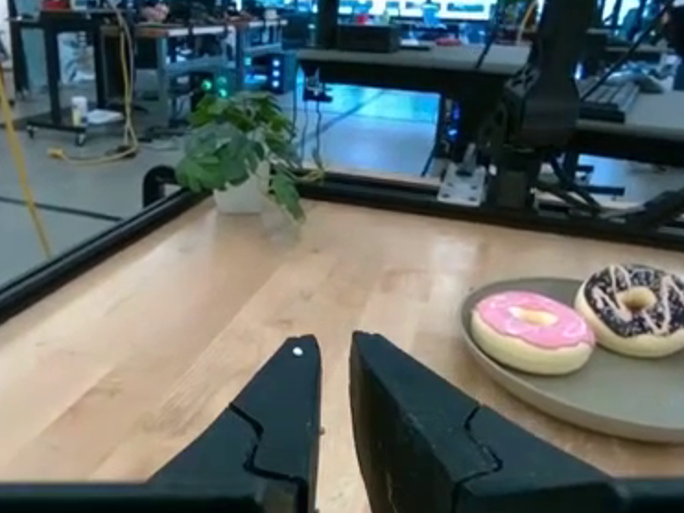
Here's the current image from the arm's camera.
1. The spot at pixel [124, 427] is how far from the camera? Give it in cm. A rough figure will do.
35 cm.
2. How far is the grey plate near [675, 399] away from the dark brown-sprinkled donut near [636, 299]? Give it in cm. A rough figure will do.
8 cm.
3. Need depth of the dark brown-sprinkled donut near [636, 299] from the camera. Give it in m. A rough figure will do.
0.47 m.
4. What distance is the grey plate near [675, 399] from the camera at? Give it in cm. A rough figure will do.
42 cm.
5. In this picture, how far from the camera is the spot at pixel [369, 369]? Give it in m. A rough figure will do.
0.09 m.
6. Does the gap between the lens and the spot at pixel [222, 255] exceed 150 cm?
Nope.
